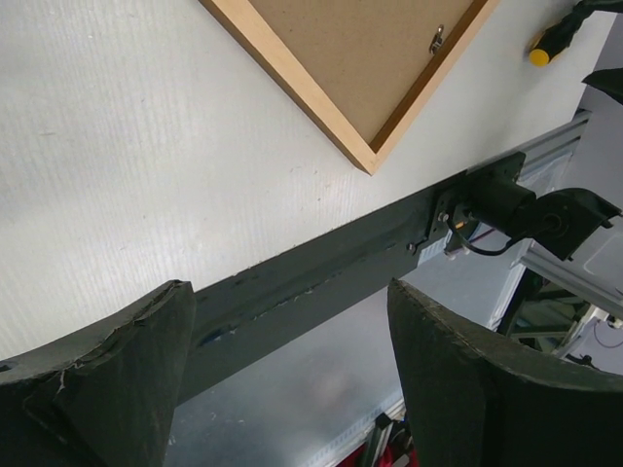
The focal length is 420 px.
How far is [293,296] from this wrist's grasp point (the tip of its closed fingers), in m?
0.279

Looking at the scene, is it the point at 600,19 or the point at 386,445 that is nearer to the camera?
the point at 600,19

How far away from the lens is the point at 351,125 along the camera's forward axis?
0.343 metres

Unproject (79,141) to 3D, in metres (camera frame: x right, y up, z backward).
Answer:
(-0.125, 0.050, -0.222)

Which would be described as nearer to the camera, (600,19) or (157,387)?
(157,387)

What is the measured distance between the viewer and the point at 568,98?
2.013 feet

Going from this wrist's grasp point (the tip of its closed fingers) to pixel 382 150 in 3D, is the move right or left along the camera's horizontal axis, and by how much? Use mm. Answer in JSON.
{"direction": "right", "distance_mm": 68}

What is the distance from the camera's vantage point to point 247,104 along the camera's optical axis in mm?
280

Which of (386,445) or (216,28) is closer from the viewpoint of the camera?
(216,28)

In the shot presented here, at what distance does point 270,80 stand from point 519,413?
26.0 centimetres

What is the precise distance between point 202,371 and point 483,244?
0.481 metres

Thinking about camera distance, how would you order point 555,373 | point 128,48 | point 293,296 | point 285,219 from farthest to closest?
point 293,296
point 285,219
point 128,48
point 555,373

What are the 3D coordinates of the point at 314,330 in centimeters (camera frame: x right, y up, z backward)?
(0.3, -11.2, -48.7)

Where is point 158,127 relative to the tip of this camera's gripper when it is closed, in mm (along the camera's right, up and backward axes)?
(-83, 82, -98)

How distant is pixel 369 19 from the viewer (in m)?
0.304

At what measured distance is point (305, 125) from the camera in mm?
321

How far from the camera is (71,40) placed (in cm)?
19.8

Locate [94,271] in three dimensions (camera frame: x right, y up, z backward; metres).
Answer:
(-0.140, -0.025, -0.267)

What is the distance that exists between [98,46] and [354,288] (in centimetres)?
36.5

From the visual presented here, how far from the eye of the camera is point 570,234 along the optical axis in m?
0.440

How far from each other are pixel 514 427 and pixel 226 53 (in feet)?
0.808

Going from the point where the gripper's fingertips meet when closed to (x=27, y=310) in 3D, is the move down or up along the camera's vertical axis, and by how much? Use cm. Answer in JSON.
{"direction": "down", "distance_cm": 2.8}

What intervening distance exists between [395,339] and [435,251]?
475mm

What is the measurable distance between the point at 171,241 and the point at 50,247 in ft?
0.254

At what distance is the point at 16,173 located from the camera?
21.0 cm

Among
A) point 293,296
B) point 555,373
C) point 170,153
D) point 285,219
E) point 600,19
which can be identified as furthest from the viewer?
point 600,19

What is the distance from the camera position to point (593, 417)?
48 millimetres
